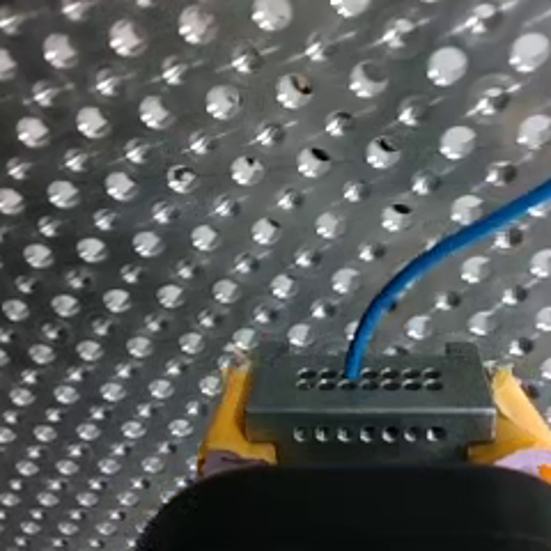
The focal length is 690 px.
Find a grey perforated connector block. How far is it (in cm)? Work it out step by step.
Position in the image: (405, 416)
Endpoints: (246, 404), (492, 404)
Size in the image = 492 − 246 = 246 px
Physical size ≈ 4.3 cm
Depth = focal length × physical size ÷ size in the image = 690 × 4.3 ÷ 246 = 12.1 cm
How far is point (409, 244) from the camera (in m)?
0.20
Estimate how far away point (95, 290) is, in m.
0.23
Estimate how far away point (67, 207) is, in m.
0.21
